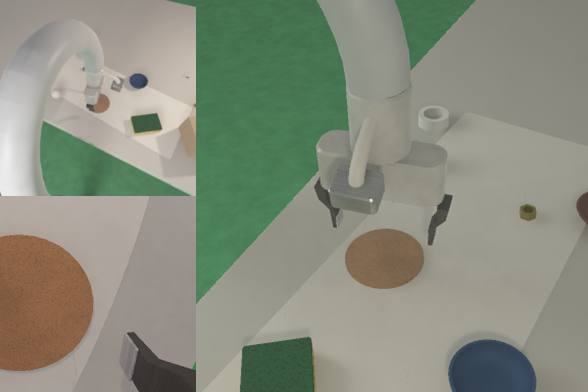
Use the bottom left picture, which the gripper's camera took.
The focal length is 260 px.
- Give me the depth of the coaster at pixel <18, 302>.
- 15.2 cm
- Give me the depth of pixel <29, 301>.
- 15.3 cm
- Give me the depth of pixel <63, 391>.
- 19.3 cm
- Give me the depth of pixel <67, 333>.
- 16.9 cm
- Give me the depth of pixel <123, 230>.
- 15.9 cm
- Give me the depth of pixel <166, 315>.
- 19.4 cm
